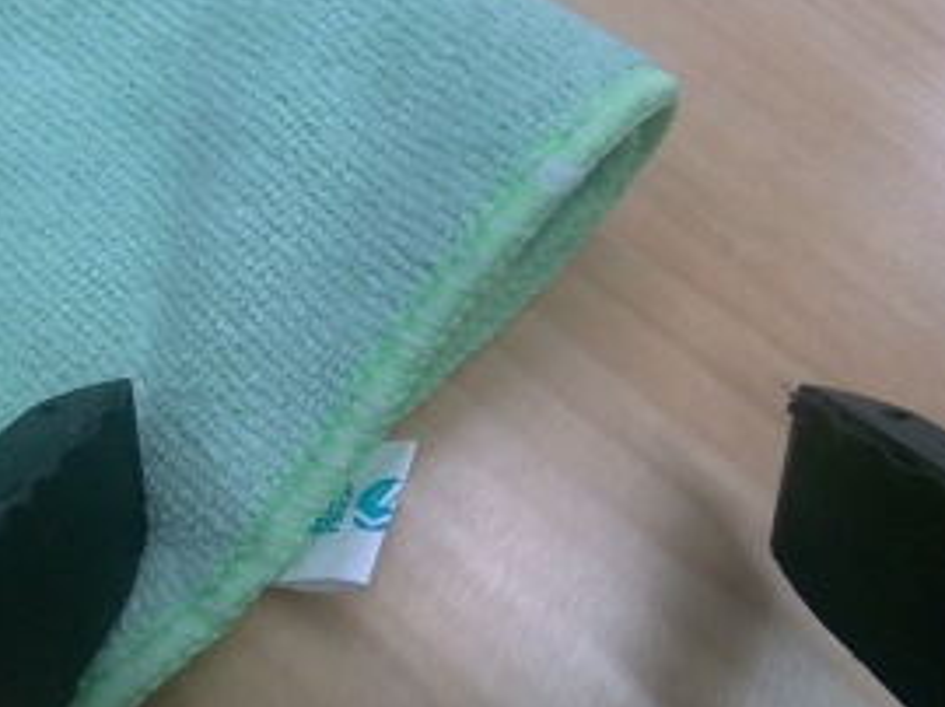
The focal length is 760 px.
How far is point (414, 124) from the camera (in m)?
0.09
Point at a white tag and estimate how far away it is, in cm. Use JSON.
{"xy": [337, 565], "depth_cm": 9.6}
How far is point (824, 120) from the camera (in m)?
0.14
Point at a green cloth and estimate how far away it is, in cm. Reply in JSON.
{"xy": [218, 176], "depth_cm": 9.6}
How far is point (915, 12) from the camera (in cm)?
15.6
